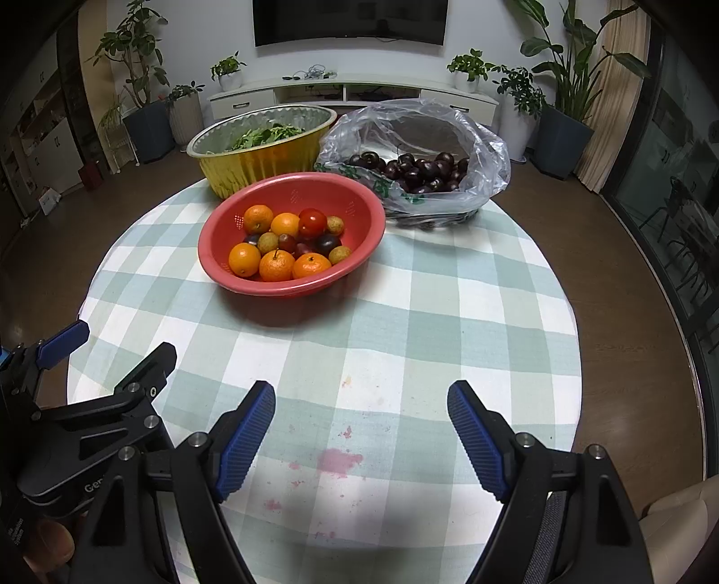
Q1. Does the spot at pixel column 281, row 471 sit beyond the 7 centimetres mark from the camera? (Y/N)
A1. Y.

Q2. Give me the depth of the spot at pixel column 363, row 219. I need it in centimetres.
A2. 29.4 centimetres.

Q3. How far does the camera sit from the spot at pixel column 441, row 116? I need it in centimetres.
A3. 28.8 centimetres.

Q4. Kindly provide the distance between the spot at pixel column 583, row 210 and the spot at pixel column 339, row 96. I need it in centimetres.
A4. 204.1 centimetres.

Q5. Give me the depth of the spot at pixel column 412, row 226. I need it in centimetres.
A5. 34.6 centimetres.

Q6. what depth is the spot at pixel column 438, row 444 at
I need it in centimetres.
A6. 19.8 centimetres.

